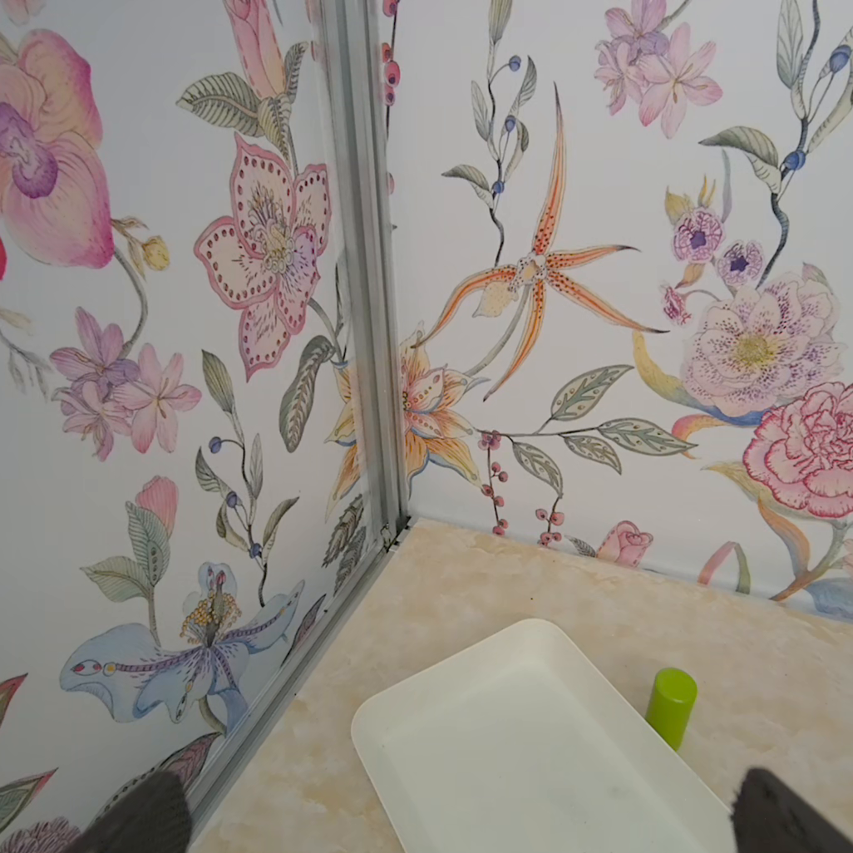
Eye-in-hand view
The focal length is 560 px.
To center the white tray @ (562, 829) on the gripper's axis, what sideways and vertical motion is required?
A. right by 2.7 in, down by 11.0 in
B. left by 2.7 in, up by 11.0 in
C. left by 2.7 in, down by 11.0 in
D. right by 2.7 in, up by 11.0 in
A. right by 2.7 in, down by 11.0 in
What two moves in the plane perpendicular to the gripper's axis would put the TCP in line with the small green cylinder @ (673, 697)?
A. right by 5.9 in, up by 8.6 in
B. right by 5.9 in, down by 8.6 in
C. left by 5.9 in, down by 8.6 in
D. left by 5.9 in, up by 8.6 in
B. right by 5.9 in, down by 8.6 in
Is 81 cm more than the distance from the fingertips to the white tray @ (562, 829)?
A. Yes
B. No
A. Yes
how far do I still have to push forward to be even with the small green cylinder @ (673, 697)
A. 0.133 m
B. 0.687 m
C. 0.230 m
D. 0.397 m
C. 0.230 m
